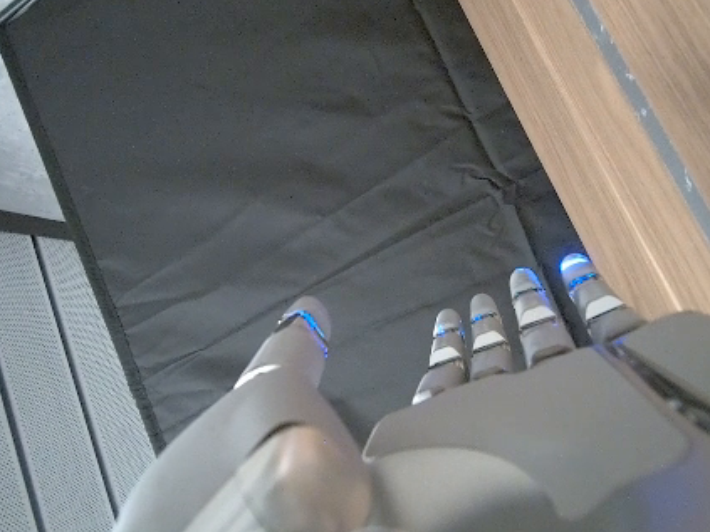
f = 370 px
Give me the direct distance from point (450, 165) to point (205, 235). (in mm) 460 mm
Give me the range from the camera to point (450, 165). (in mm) 573 mm
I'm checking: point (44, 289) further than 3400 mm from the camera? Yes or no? no
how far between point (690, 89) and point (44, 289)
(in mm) 1817 mm
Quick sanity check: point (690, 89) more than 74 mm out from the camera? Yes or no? yes
